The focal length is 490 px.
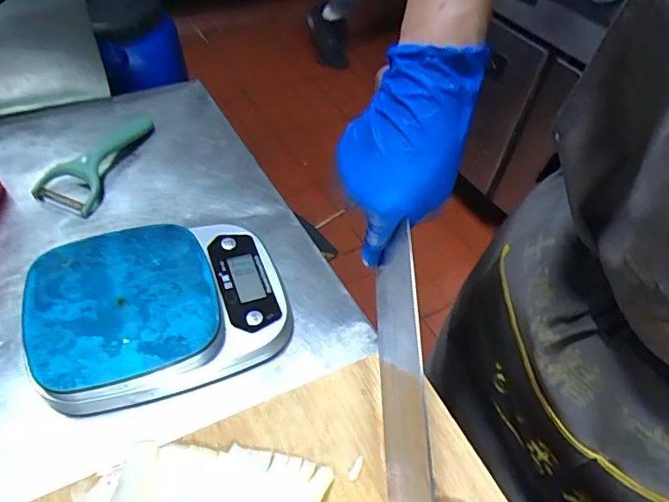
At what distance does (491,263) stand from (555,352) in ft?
0.430

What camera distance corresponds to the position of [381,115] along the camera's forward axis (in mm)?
307

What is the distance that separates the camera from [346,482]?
31.4cm

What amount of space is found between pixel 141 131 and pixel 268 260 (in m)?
0.231

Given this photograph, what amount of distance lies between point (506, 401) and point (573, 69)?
0.899 meters

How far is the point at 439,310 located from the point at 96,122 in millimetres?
1009

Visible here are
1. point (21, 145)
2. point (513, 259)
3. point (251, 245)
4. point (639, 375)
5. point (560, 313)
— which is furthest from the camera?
point (21, 145)

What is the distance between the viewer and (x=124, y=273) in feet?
1.275

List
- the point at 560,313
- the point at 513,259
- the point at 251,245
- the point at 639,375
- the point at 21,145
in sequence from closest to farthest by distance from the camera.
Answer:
1. the point at 639,375
2. the point at 560,313
3. the point at 513,259
4. the point at 251,245
5. the point at 21,145

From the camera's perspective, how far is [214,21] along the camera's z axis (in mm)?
1933

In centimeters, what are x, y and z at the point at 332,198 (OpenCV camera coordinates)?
(-0.7, -16.4, 152.0)

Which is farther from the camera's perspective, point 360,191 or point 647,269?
point 360,191

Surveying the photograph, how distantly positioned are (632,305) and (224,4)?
7.113 ft

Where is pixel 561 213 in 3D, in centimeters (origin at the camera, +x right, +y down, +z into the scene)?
(16.1, -2.7, 34.8)

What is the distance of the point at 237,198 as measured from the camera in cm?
49.7

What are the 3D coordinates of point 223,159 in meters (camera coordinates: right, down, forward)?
(-0.119, -0.098, 0.524)

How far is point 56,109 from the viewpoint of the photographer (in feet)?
1.831

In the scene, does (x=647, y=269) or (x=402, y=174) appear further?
(x=402, y=174)

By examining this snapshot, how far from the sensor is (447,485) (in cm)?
31.9

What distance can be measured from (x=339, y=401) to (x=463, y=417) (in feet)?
0.734

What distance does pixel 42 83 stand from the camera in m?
0.543

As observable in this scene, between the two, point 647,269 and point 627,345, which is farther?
point 627,345

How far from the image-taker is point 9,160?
1.631 ft
